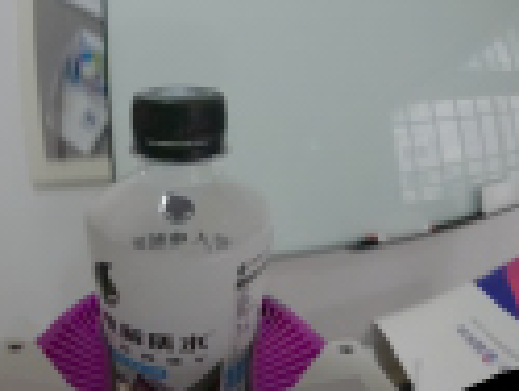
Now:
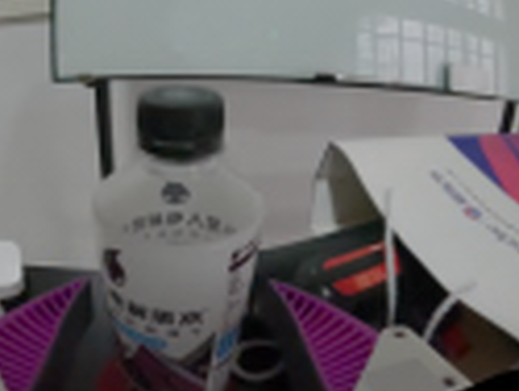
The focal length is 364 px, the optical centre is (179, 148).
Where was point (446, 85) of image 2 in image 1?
[479, 208]
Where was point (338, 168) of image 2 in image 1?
[379, 338]
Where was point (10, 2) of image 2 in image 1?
[63, 165]
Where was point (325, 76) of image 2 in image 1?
[368, 240]
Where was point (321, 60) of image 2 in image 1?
[363, 222]
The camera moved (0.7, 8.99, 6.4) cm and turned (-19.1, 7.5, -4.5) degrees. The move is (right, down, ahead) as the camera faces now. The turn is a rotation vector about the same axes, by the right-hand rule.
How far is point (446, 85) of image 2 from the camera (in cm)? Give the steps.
Same point in image 1: (479, 208)
Lens distortion: too large to triangulate
Depth ≈ 53.7 cm
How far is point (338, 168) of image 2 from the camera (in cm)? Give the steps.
Same point in image 1: (379, 338)
Lens distortion: too large to triangulate
Depth ≈ 34.5 cm
